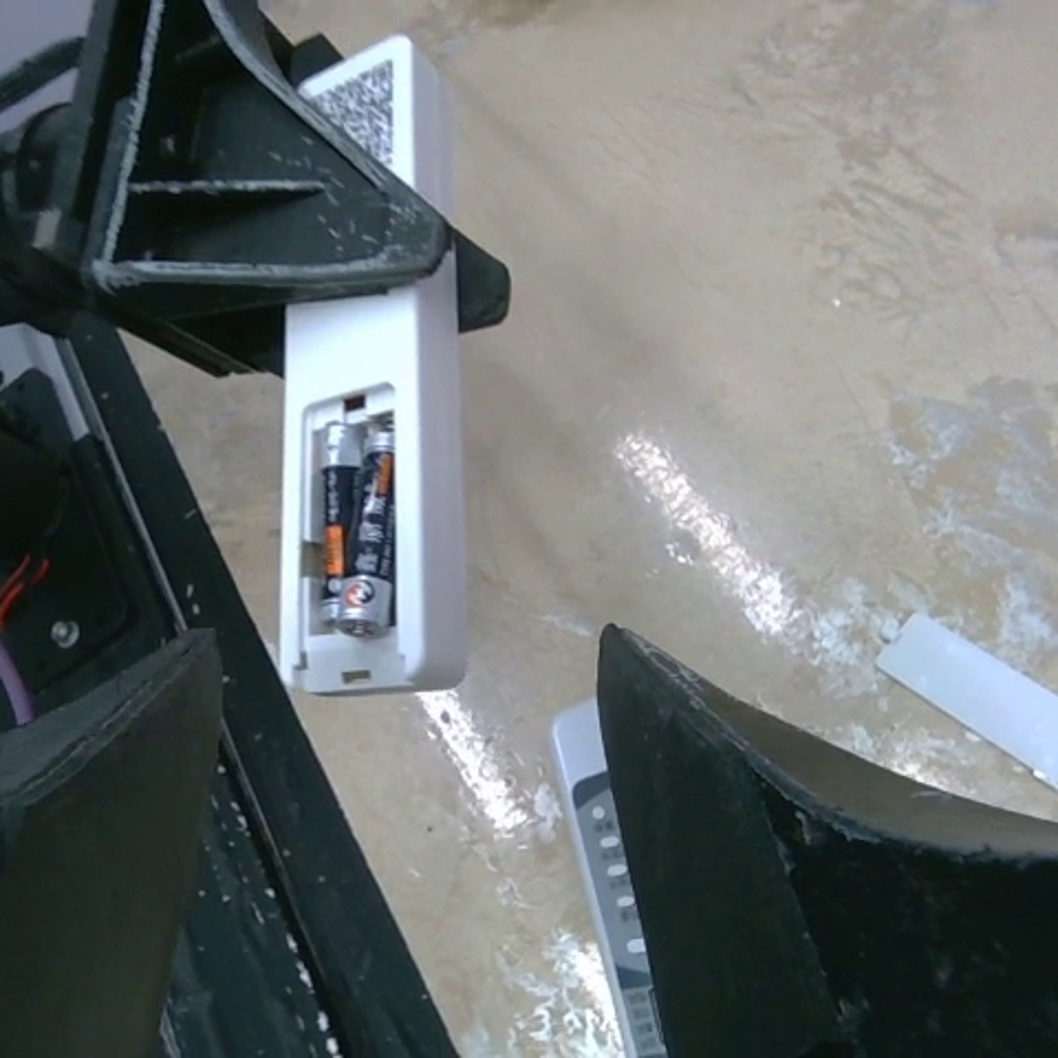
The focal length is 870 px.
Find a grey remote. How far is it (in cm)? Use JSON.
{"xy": [580, 754], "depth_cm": 30.6}
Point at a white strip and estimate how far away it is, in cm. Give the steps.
Position in the image: (1041, 728)
Edge pixels: (971, 728), (1009, 666)
Apparent size = sqrt((1009 - 971)^2 + (728 - 666)^2) = 73 px
Real size ≈ 2.4 cm
Depth = focal length * real size / apparent size = 870 * 2.4 / 73 = 28.6 cm
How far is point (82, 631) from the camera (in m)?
0.43
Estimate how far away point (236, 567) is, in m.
0.42
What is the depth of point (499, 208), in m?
0.43
